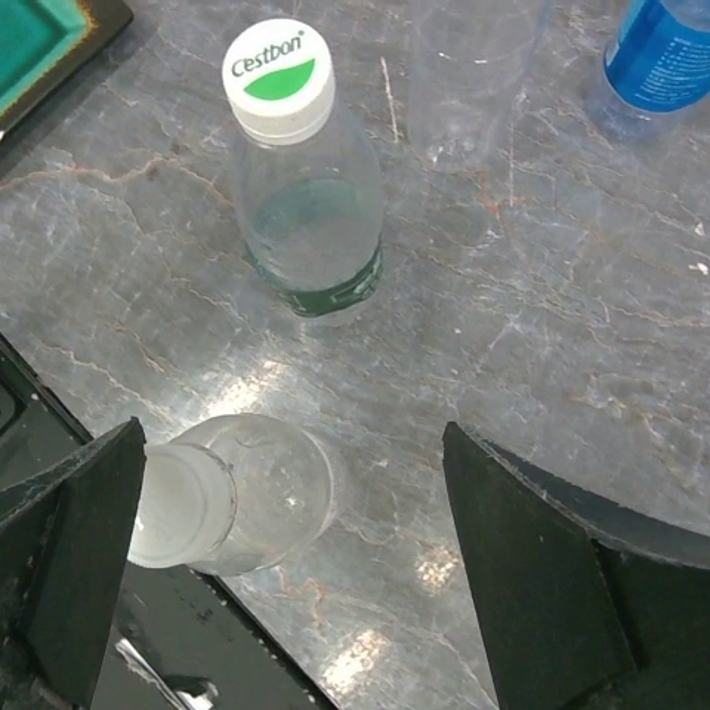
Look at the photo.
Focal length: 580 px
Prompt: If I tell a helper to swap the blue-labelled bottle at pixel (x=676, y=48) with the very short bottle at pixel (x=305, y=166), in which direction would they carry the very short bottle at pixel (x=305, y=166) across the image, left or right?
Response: Right

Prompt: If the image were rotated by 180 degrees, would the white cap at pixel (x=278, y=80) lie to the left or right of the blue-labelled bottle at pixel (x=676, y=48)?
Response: Right

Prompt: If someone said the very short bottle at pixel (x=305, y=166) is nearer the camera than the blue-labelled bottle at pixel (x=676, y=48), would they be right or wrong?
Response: Right

